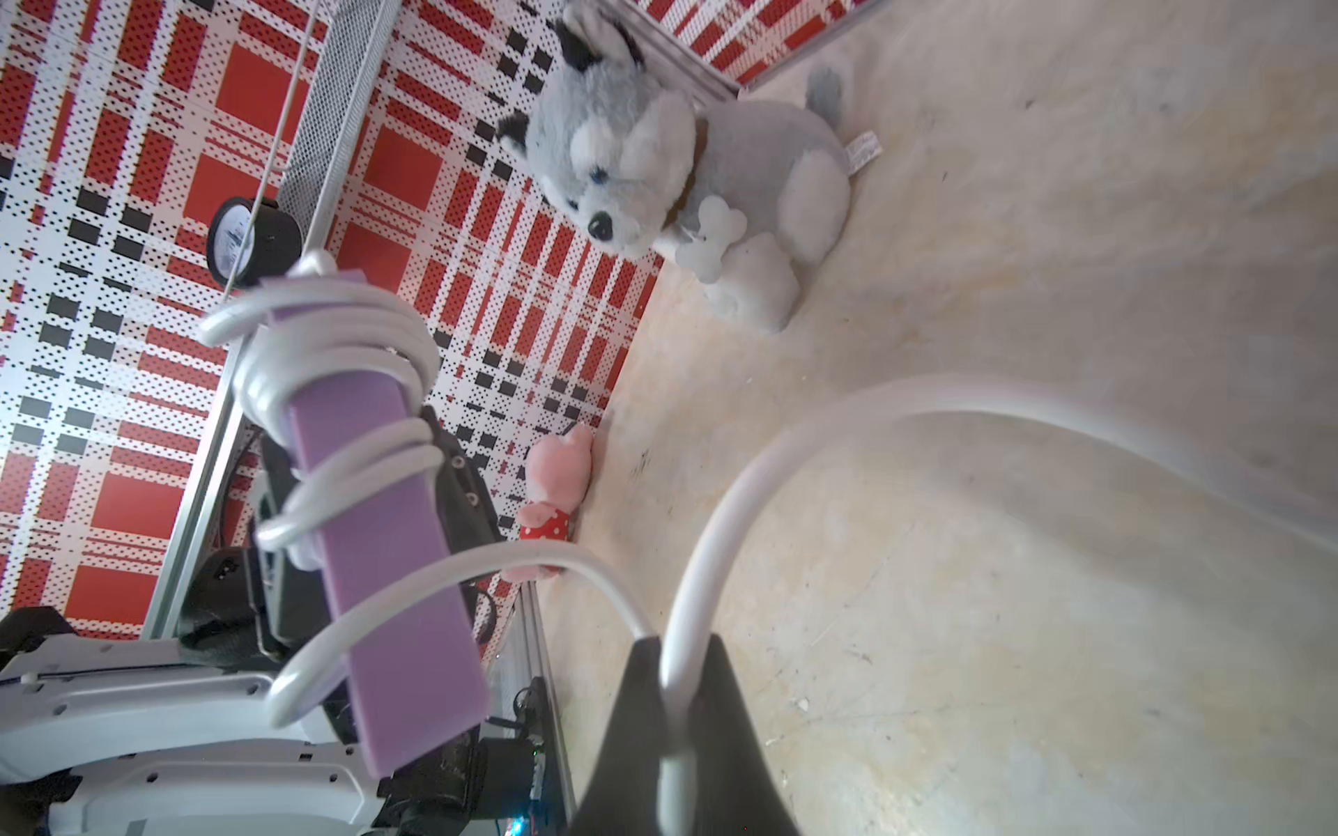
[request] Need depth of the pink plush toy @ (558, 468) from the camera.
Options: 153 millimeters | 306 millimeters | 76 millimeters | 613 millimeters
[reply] 613 millimeters
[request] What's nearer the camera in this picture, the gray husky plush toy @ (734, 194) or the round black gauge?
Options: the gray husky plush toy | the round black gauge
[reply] the gray husky plush toy
